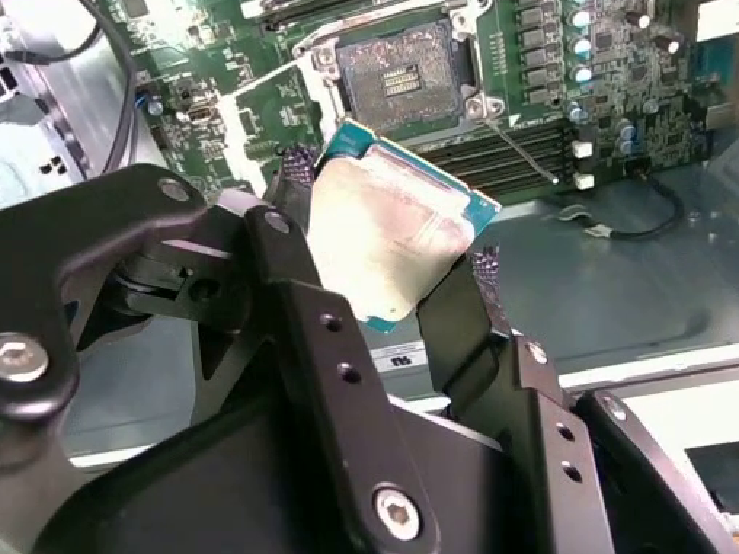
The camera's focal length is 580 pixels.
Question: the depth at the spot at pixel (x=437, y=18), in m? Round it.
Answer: 0.29 m

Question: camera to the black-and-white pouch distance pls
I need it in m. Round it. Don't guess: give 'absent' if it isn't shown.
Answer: absent

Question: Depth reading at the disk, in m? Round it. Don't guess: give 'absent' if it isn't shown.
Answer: absent

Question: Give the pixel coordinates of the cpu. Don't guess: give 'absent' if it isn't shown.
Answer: (x=374, y=253)

